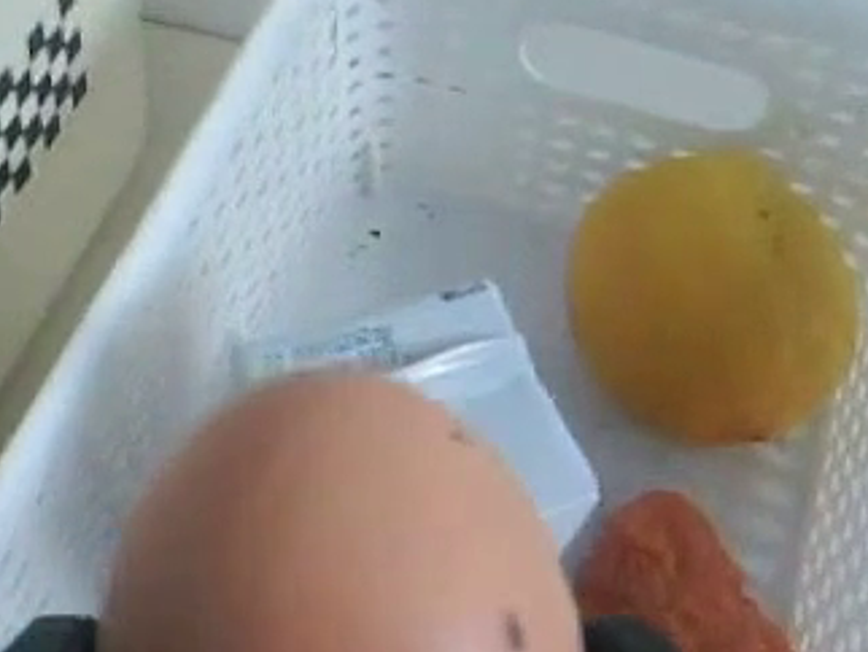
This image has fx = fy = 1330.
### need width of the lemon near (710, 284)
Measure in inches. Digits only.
2.3

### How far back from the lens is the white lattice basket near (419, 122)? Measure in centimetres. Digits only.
32.7

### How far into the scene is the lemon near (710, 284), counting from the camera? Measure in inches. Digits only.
10.6

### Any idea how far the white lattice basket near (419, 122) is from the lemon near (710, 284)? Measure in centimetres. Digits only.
9.0

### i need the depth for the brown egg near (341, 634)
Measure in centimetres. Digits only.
9.4

